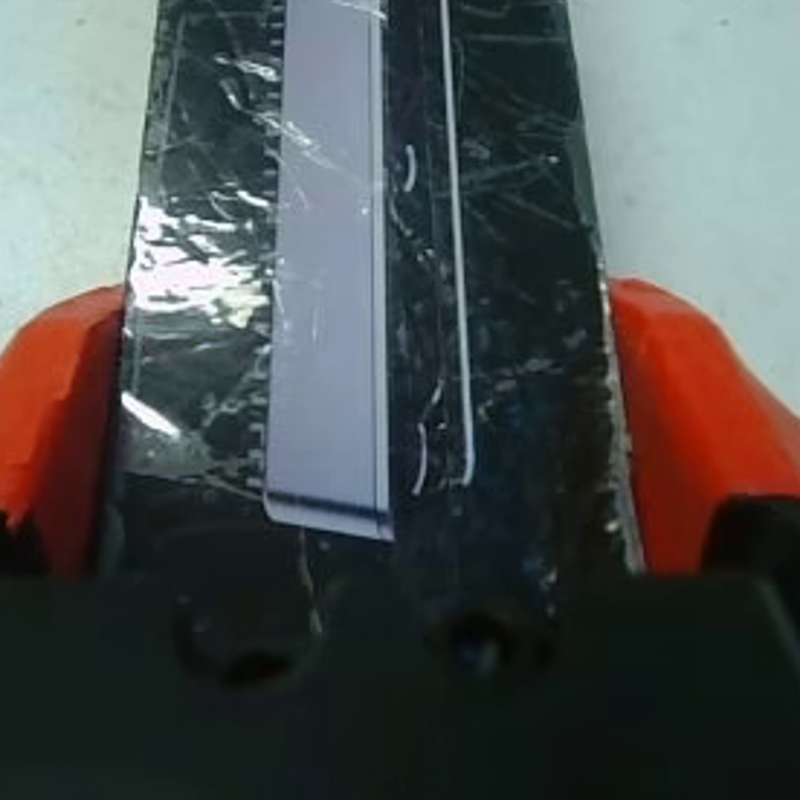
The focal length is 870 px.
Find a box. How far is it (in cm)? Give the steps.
Pixel: (369, 375)
Edge pixels: (137, 223), (595, 239)
Apparent size = sqrt((595 - 137)^2 + (239 - 223)^2) = 458 px
True size: about 5.5 cm
Depth = focal length * true size / apparent size = 870 * 5.5 / 458 = 10.4 cm
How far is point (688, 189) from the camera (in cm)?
14.0
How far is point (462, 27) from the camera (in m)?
0.117
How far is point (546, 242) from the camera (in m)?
0.105
